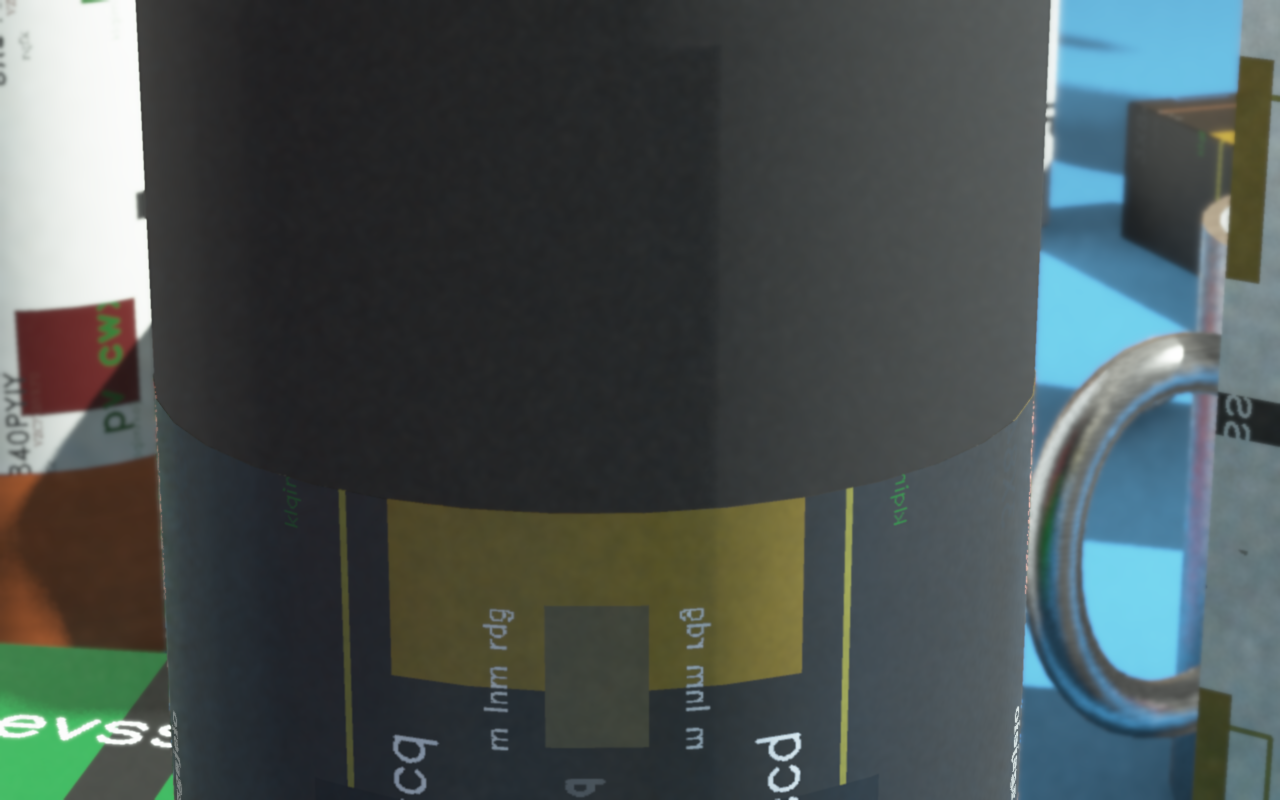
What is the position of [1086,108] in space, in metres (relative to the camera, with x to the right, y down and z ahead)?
(0.149, -0.097, 1.033)

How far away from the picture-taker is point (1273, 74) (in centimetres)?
40.7

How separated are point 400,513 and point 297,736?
2.4cm

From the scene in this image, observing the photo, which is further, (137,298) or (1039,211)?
(137,298)

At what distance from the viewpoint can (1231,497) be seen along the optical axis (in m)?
0.427

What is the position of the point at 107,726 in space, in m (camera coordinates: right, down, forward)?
(-0.070, 0.043, 0.409)

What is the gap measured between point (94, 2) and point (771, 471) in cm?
33.9

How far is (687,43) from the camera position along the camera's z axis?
0.222 meters

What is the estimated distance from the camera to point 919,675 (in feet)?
0.814

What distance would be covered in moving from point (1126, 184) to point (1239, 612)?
0.450 m

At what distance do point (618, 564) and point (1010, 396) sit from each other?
3.9 centimetres

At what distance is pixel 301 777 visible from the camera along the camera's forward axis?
24.8cm

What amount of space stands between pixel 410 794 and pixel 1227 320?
20.7 cm

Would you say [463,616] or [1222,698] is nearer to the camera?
[463,616]

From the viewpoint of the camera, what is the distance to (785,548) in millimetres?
237

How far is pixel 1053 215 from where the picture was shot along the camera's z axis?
0.900m

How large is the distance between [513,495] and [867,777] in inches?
1.52

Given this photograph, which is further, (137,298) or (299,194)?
(137,298)

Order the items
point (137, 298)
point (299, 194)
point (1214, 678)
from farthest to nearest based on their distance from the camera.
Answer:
point (137, 298) → point (1214, 678) → point (299, 194)

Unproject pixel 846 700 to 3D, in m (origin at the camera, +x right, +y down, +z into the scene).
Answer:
(0.016, 0.024, 0.244)

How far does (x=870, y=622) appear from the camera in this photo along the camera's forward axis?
0.243 metres

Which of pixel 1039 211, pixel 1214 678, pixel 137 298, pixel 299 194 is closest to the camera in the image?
pixel 299 194

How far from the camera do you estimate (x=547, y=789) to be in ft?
0.786
